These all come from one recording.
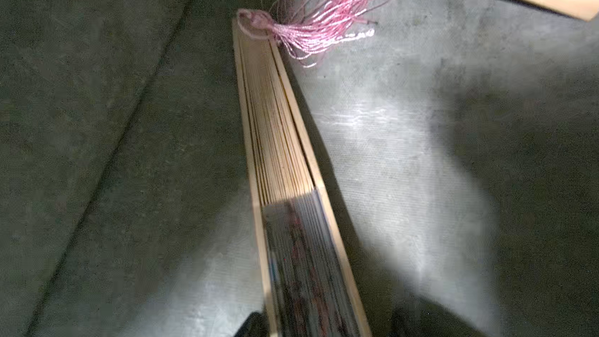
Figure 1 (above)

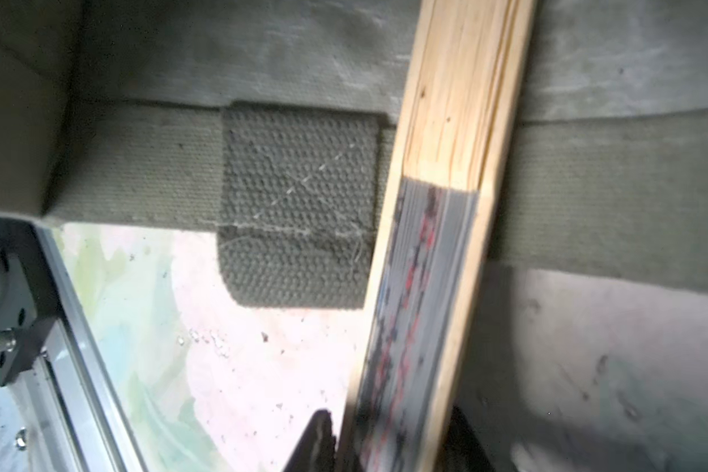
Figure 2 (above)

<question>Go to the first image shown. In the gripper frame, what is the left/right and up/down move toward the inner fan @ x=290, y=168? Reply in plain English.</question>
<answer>13 millimeters to the left and 46 millimeters up in the gripper's frame.</answer>
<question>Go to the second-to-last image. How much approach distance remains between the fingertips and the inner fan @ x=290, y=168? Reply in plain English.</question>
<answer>That'd be 32 millimeters.</answer>
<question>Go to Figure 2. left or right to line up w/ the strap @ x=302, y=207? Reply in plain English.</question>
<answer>Left, that's it.</answer>
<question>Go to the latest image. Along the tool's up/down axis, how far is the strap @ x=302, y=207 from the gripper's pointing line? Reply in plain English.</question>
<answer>You need 49 millimeters up.</answer>
